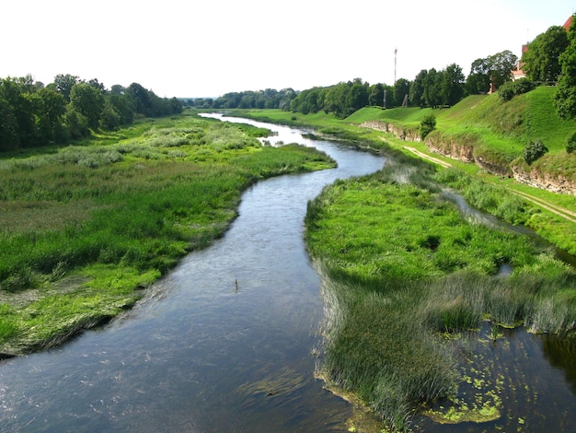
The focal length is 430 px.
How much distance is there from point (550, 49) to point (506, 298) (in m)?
47.7

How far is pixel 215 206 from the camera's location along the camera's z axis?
32094 mm

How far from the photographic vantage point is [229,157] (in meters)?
54.8

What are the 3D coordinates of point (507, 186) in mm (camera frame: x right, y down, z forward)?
(17984, -2451, 35219)

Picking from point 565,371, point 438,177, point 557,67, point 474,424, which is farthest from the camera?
point 557,67

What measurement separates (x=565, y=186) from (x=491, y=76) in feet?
178

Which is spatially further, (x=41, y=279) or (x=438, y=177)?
(x=438, y=177)

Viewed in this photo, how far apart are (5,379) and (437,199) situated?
27.8 m

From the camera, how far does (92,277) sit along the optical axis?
19250mm

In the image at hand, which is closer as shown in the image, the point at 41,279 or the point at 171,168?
the point at 41,279

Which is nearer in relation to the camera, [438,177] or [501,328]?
[501,328]

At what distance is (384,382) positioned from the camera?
1163 cm

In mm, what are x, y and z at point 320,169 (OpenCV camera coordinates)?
(3736, -5420, 49156)

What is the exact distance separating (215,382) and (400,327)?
6.06 m

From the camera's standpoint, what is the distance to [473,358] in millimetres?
13453

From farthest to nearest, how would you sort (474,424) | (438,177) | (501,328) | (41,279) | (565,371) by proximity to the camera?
(438,177) → (41,279) → (501,328) → (565,371) → (474,424)

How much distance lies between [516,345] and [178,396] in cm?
1087

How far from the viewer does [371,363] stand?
12461mm

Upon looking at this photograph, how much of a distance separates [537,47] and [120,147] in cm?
5527

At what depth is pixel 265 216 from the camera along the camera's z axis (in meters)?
30.7

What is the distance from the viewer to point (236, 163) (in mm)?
49125

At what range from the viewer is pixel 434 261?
800 inches

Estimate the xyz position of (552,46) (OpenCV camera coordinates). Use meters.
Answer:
(31.49, -20.21, 51.16)
